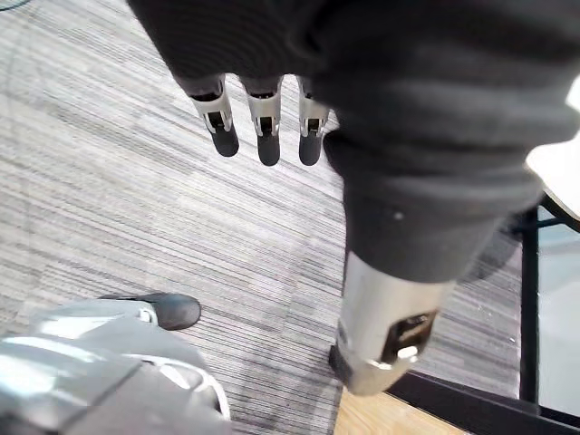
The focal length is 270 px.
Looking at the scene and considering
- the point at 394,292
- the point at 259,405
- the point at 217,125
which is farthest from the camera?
the point at 259,405

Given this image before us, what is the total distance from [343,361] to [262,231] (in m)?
0.530

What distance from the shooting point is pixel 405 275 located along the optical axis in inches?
2.64

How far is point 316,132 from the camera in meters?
0.151

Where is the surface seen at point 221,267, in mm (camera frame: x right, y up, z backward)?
(-160, -88, -575)

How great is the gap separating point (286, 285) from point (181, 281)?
219mm

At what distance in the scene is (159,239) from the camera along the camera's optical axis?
1.781 ft

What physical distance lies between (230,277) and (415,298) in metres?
0.543

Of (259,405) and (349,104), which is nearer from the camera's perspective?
(349,104)

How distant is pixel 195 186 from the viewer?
1.929 feet

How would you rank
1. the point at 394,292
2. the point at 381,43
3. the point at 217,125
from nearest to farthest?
1. the point at 381,43
2. the point at 394,292
3. the point at 217,125

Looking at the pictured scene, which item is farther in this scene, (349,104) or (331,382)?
(331,382)

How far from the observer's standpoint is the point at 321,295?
628 millimetres

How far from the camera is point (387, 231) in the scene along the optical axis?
6.1 cm

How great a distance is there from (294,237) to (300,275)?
89 millimetres

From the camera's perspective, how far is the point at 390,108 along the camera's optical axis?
4.9 cm

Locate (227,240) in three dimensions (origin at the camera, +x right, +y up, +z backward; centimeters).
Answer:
(-15.2, -3.2, -58.9)

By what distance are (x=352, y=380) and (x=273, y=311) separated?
1.696 ft

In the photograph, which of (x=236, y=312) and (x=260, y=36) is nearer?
(x=260, y=36)

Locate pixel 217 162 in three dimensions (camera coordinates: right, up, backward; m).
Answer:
(-0.183, 0.143, -0.621)

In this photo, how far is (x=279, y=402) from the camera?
551 mm

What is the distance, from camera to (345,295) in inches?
3.31
